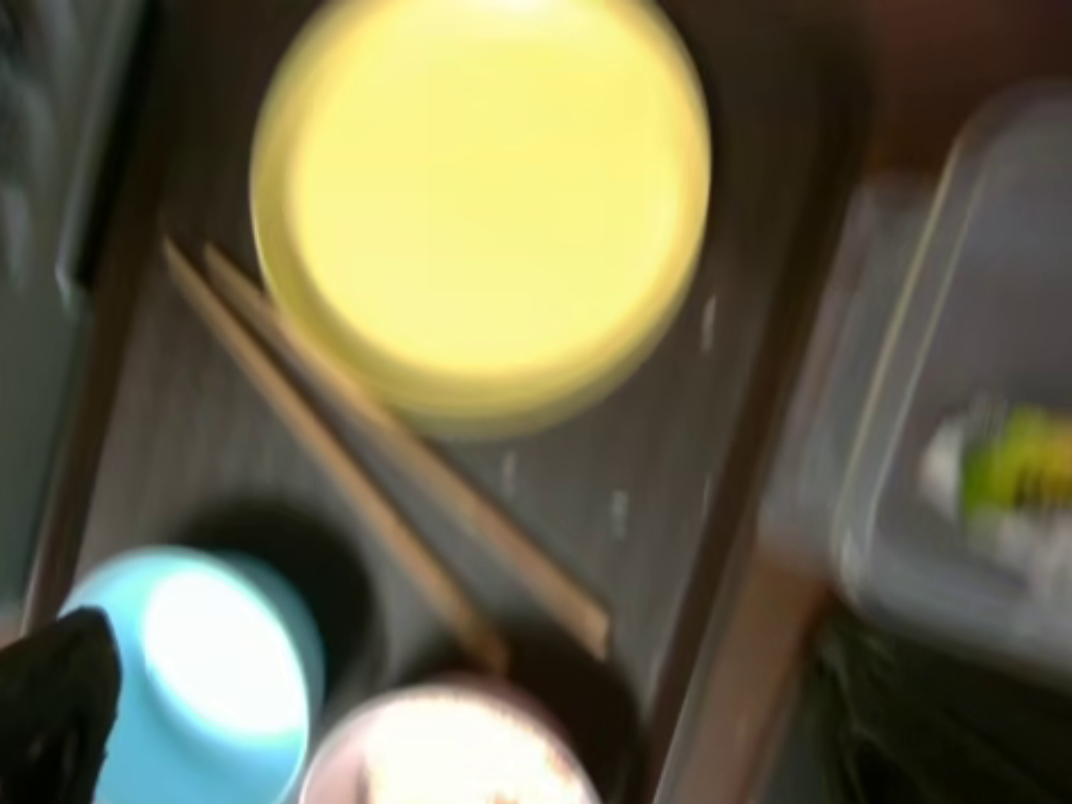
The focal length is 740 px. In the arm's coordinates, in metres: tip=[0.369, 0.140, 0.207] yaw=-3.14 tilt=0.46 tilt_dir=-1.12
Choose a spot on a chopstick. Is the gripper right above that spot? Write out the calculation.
Chopstick: at (462, 614)
Where the gripper would land: (564, 481)
Gap right in the picture ≈ -0.042 m
Gap up in the picture ≈ -0.058 m
Picture right, in the arm's axes = (cos(yaw), sin(yaw)) = (cos(-3.14), sin(-3.14)) = (-1.000, -0.002)
Picture up, in the arm's axes = (-sin(yaw), cos(yaw)) = (0.002, -1.000)
Move = gap right · picture right + gap up · picture up = -0.042 · (-1.000, -0.002) + (-0.058) · (0.002, -1.000) = (0.042, 0.058) m
New position = tip + move = (0.369, 0.140) + (0.042, 0.058) = (0.411, 0.198) m
Length of the move = √(0.042² + 0.058²) = 0.072 m
Lined up (within 0.02 m)? 0.072 ≥ 0.02, so no
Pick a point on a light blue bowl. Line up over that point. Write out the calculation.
Light blue bowl: at (219, 643)
Where the gripper would land: (564, 481)
Gap right in the picture ≈ -0.156 m
Gap up in the picture ≈ -0.080 m
Picture right, in the arm's axes = (cos(yaw), sin(yaw)) = (cos(-3.14), sin(-3.14)) = (-1.000, -0.002)
Picture up, in the arm's axes = (-sin(yaw), cos(yaw)) = (0.002, -1.000)
Move = gap right · picture right + gap up · picture up = -0.156 · (-1.000, -0.002) + (-0.080) · (0.002, -1.000) = (0.156, 0.080) m
New position = tip + move = (0.369, 0.140) + (0.156, 0.080) = (0.525, 0.220) m
Length of the move = √(0.156² + 0.080²) = 0.175 m
Lined up before moving (within 0.02 m)? 0.175 ≥ 0.02, so no
